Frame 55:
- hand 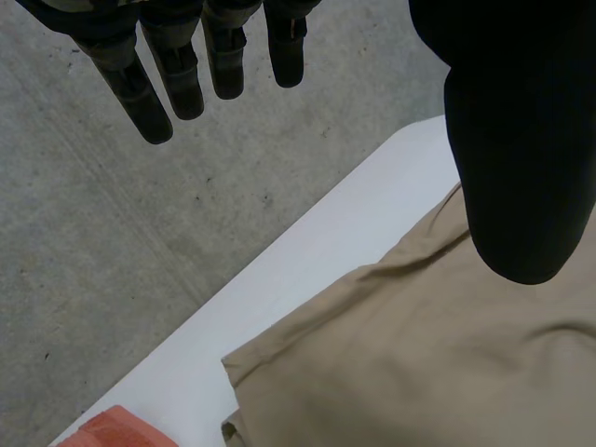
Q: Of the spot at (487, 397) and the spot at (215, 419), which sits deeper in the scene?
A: the spot at (215, 419)
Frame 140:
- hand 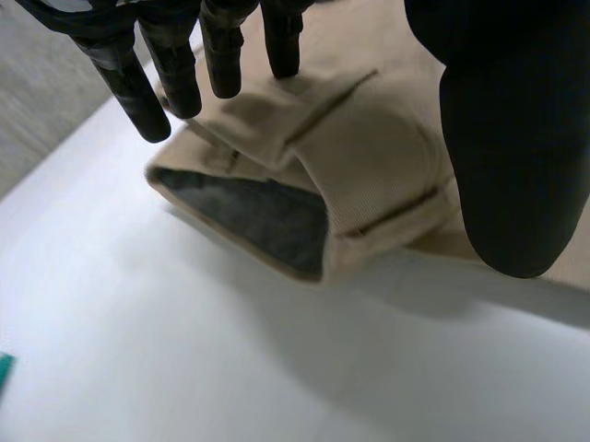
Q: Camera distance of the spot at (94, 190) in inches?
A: about 16.5 inches
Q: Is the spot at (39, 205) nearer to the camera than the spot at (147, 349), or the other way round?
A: the spot at (147, 349)
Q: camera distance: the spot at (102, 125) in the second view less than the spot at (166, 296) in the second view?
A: no
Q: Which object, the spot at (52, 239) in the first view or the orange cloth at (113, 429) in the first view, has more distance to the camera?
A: the spot at (52, 239) in the first view
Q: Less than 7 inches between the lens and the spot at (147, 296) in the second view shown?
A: no
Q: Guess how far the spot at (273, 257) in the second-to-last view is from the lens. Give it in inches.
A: about 25.0 inches
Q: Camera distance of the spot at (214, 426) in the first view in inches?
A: about 13.7 inches
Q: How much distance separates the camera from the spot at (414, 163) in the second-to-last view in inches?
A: about 25.8 inches
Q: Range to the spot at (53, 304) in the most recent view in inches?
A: about 13.1 inches
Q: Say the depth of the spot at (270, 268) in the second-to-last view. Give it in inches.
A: about 23.5 inches
